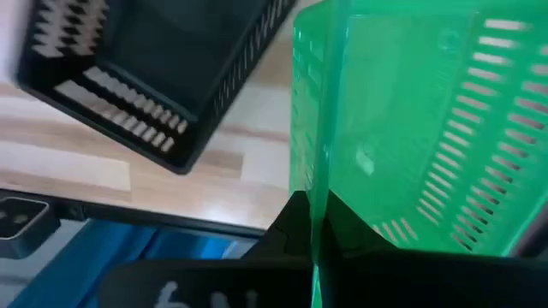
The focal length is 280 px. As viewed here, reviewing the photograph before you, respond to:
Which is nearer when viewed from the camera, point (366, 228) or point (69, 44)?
point (366, 228)

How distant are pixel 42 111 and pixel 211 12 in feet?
0.564

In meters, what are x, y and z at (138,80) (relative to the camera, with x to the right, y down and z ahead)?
(-0.105, -0.057, 0.206)

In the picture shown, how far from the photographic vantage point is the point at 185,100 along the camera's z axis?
0.213 meters

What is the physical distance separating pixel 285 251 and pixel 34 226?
0.928 ft

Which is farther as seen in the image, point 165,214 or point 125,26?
point 165,214

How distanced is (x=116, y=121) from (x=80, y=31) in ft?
0.192

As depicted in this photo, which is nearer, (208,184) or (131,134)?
(131,134)

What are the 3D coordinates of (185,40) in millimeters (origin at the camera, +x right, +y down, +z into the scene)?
(-64, -80, 191)

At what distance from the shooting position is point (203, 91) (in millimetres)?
209

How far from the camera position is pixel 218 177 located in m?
0.256

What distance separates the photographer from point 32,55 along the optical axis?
0.155 meters

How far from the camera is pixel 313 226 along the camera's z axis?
0.273 feet

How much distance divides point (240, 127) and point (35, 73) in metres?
0.133

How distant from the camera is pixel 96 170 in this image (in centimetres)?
26.0

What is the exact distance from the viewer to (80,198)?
280 mm

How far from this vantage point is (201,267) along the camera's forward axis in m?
0.034

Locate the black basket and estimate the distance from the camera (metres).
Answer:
[155,68], 0.202 metres

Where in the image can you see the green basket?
(411, 121)
